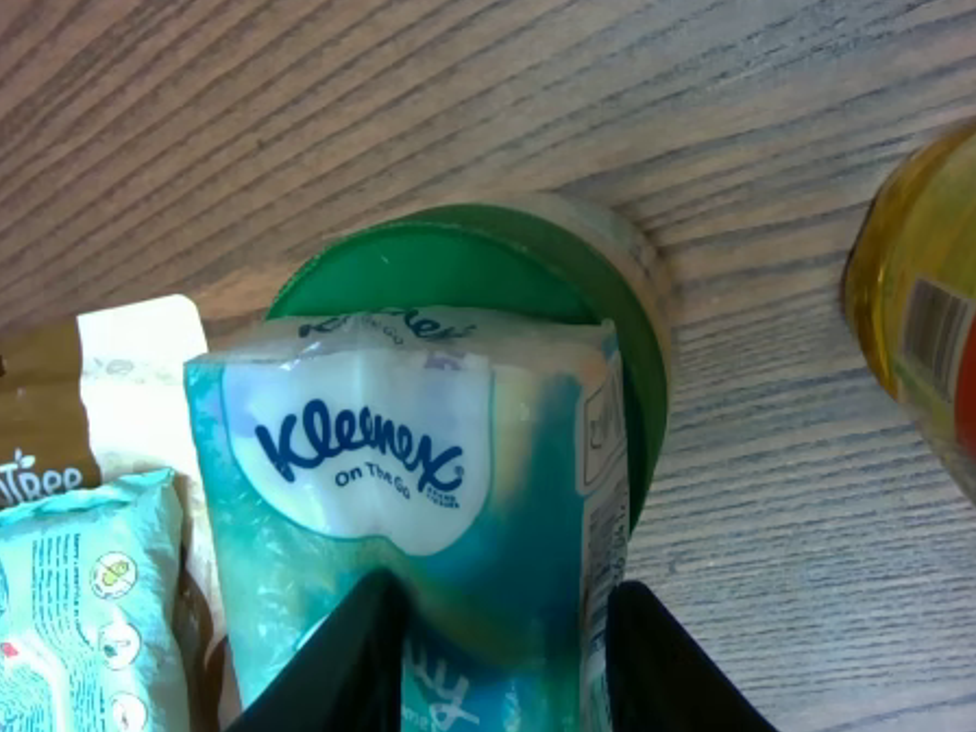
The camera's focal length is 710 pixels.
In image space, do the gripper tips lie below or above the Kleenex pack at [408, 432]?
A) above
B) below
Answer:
B
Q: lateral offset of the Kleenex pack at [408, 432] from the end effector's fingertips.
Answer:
Left 1.3 centimetres
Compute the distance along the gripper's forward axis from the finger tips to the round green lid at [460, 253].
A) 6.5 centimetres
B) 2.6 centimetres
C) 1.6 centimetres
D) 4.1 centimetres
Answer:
B
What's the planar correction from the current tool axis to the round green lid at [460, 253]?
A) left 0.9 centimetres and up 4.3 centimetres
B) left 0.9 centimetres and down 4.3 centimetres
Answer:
A
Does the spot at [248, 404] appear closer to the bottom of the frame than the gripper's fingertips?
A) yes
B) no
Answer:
B
